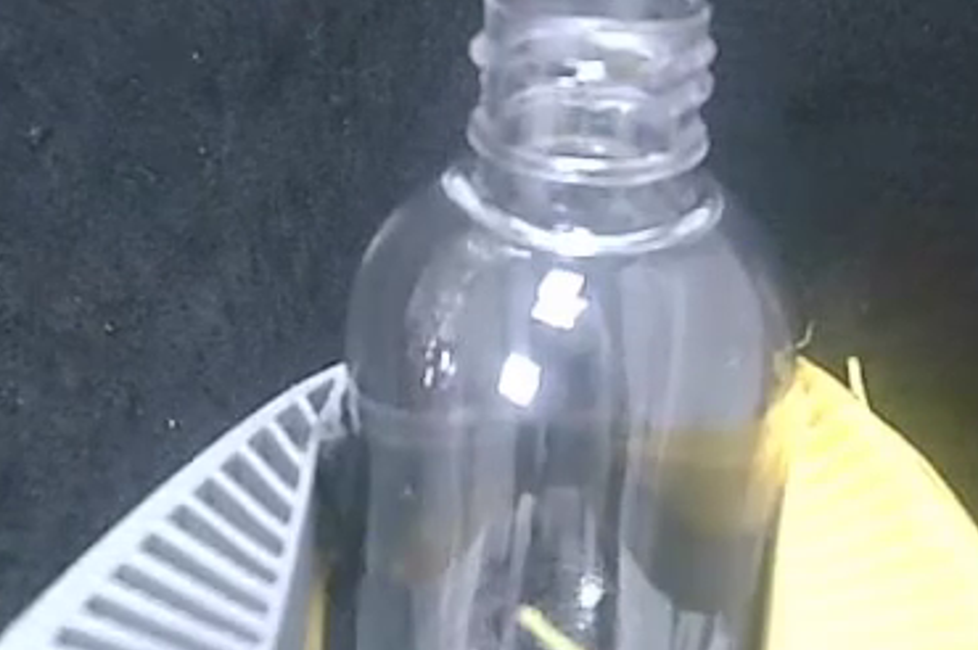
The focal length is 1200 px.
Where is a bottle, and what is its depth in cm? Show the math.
Position in the image: (569, 342)
Endpoints: (360, 425), (759, 425)
Size in the image = 759 - 360 = 399 px
Physical size: about 3.6 cm
Depth = focal length * physical size / size in the image = 1200 * 3.6 / 399 = 10.8 cm
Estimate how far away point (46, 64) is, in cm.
18.0
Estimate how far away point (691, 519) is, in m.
0.103
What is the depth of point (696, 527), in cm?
10.4
